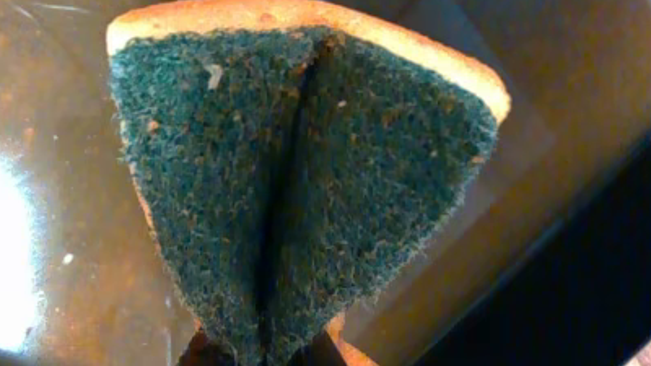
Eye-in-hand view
<question>Give the depth of the point at (x=34, y=152) relative to the camera.</question>
<answer>11.7 centimetres</answer>
<question>Give the depth of the point at (x=150, y=308) relative to the camera.</question>
<answer>13.7 centimetres</answer>
<question>Give the depth of the point at (x=54, y=41) relative to the camera.</question>
<answer>11.2 centimetres</answer>
<question>Give the depth of the point at (x=550, y=223) relative to the camera.</question>
<answer>16.5 centimetres</answer>
<question>Give the depth of the point at (x=85, y=65) relative to the camera.</question>
<answer>11.5 centimetres</answer>
<question>Give the depth of the point at (x=298, y=327) relative to the camera.</question>
<answer>7.3 centimetres</answer>
<question>What's the depth to the point at (x=492, y=345)?</question>
<answer>15.5 centimetres</answer>
